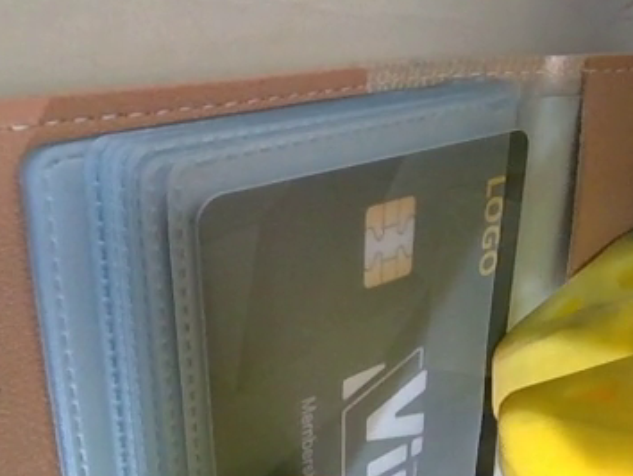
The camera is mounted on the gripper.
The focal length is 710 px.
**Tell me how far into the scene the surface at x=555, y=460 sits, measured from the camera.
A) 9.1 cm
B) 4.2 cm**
A

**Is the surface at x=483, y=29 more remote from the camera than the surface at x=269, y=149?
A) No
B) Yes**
B

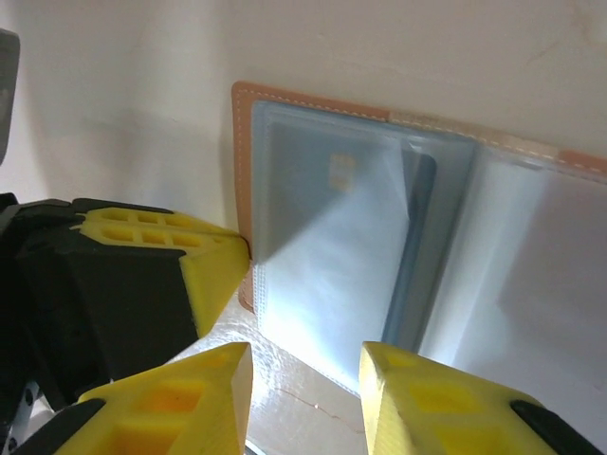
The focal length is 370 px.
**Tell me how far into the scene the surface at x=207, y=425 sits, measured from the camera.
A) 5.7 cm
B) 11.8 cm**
A

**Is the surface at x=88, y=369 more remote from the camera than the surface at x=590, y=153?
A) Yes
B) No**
A

